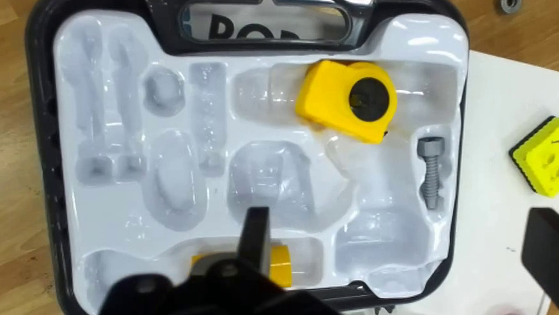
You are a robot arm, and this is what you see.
Query: Could you estimate how far the surface at x=348, y=59 is from the camera? Reply in plain English.
Result: Maybe 12.4 inches.
Query: Find the depth of the surface at x=50, y=137. Reply in plain English.
Result: About 11.8 inches.
Query: Straight-line distance, the surface at x=167, y=18 to the surface at x=46, y=42? Reply in plain English.
Result: roughly 2.8 inches
Query: Could you estimate how far the surface at x=167, y=18 is from the camera? Reply in plain English.
Result: 11.8 inches or so.
